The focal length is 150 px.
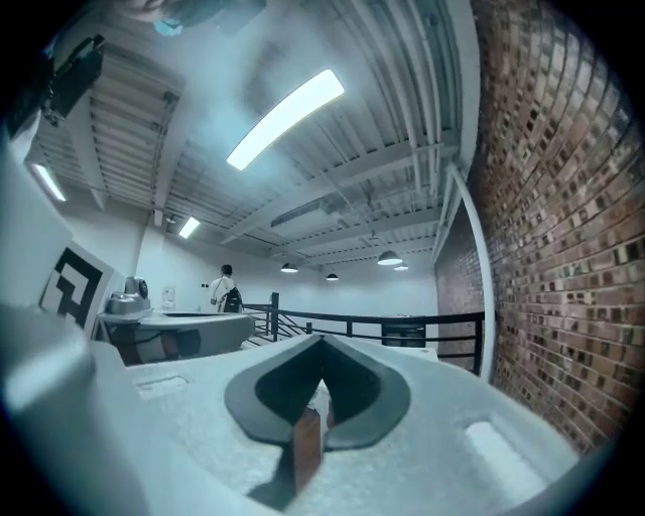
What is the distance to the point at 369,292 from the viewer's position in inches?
244.83

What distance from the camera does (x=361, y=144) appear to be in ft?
5.331

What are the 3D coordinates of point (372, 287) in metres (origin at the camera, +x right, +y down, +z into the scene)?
(1.989, 1.166, 6.186)

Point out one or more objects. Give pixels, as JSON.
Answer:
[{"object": "person", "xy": [227, 286]}, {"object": "brick wall", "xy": [563, 202]}, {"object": "railing", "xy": [403, 324]}]

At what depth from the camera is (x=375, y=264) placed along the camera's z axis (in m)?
6.299

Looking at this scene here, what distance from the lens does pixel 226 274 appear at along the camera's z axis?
2.348 meters

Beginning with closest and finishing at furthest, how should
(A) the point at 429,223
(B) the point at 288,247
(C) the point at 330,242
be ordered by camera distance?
(A) the point at 429,223 < (C) the point at 330,242 < (B) the point at 288,247

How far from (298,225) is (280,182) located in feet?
3.243

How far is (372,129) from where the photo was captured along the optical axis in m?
1.412

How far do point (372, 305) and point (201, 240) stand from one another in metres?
6.505

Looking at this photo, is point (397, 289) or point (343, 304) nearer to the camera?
point (397, 289)

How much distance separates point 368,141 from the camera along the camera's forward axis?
1.577 m

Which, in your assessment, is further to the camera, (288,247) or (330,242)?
(288,247)

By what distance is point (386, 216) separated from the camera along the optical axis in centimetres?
335.5

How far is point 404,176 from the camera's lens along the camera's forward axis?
2109 millimetres

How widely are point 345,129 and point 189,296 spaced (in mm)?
4992

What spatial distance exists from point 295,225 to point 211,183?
1.789 meters

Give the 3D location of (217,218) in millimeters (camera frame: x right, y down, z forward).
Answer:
(-2690, -1045, 3281)
